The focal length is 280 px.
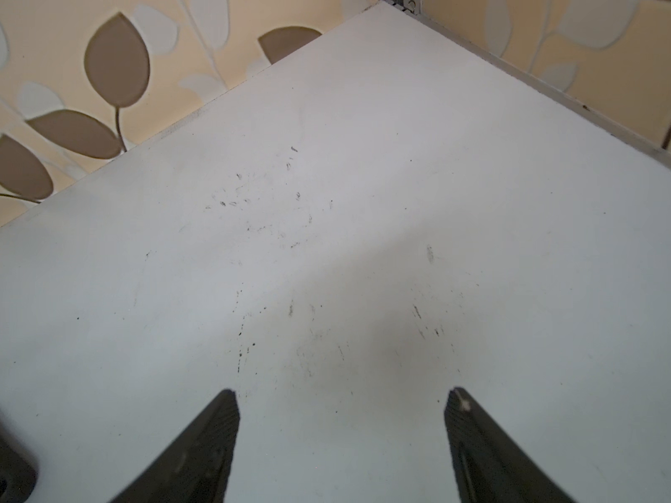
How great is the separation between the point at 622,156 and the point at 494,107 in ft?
0.346

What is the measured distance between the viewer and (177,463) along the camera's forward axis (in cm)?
6.5

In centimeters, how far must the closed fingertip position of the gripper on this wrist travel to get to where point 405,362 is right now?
10.4

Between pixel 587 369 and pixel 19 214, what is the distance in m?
0.738

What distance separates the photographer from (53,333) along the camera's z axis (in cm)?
30.0

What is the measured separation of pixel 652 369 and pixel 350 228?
201 millimetres

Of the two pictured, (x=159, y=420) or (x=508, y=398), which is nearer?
(x=508, y=398)

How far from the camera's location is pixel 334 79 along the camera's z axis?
1.185ft

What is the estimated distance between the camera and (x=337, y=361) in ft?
0.658

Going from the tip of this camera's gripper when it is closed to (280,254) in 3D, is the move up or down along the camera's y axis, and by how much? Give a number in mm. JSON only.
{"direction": "up", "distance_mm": 46}

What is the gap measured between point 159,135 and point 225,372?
0.375m

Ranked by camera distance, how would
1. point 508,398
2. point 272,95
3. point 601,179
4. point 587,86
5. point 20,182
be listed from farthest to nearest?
1. point 20,182
2. point 272,95
3. point 587,86
4. point 601,179
5. point 508,398

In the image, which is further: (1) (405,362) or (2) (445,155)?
(2) (445,155)

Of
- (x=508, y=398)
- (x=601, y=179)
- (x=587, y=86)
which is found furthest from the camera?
(x=587, y=86)

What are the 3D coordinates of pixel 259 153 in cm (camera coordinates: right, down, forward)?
(-9.1, -11.1, 33.7)

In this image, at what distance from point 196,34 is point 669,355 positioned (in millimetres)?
564

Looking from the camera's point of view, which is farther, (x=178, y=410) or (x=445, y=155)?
(x=445, y=155)

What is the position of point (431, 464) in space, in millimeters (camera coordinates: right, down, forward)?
(54, 112, 160)

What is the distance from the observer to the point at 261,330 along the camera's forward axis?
0.229 m

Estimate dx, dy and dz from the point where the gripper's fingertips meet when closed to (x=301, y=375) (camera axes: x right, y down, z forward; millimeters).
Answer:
(-25, 34, 108)

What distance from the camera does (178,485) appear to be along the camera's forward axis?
0.064m

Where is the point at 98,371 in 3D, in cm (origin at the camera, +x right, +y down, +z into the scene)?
(-21.1, 9.9, 25.9)

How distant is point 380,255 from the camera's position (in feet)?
0.748

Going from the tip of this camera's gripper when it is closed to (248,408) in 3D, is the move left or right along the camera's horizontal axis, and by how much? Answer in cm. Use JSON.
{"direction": "left", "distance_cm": 6.3}

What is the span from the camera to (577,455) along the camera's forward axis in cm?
14.4

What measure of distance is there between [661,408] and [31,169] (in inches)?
28.24

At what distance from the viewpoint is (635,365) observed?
0.152 metres
